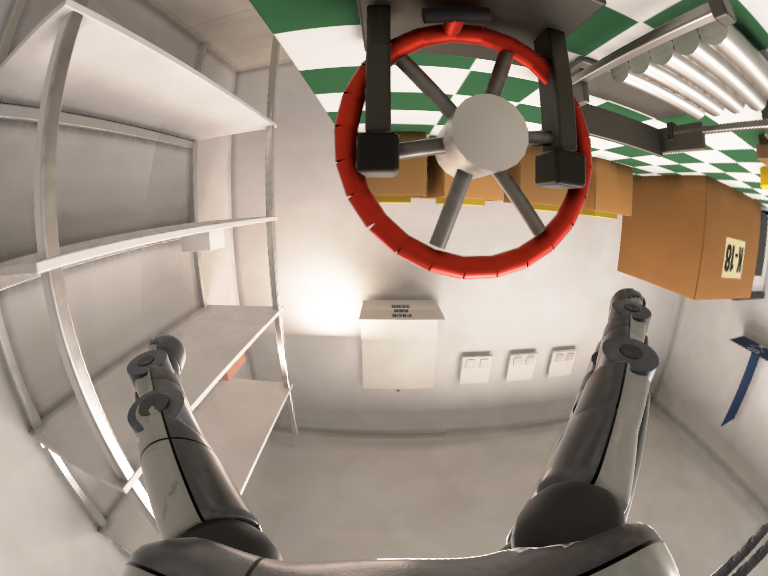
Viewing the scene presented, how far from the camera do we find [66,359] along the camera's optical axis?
0.31m

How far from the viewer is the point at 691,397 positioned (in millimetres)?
1643

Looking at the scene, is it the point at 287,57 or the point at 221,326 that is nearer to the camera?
the point at 221,326

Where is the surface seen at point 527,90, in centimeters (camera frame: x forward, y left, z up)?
(42.4, -25.1, 34.5)

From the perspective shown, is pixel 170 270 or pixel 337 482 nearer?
pixel 170 270

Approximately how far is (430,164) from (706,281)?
112.9 centimetres

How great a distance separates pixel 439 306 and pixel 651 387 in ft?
8.05

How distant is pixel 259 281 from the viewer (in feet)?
6.21

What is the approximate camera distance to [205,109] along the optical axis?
0.87 metres

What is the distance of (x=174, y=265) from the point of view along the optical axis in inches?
47.85

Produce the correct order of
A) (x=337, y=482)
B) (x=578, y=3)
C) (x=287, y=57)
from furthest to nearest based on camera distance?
1. (x=337, y=482)
2. (x=287, y=57)
3. (x=578, y=3)

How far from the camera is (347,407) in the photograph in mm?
2130

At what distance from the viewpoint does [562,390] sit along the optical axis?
2.10m

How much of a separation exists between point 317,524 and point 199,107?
2.07m

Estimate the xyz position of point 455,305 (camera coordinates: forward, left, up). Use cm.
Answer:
(192.2, -45.2, -11.1)

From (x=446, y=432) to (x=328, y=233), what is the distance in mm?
1703

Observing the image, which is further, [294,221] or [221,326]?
[294,221]

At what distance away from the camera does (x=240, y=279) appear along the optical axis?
188.9 cm

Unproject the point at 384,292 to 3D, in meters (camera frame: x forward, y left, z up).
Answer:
(1.904, -0.003, -0.028)

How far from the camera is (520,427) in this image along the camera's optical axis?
7.097 feet

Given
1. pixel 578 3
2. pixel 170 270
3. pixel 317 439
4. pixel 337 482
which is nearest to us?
pixel 578 3

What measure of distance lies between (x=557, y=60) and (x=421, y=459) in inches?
87.34

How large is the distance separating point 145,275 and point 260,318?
55.8 cm
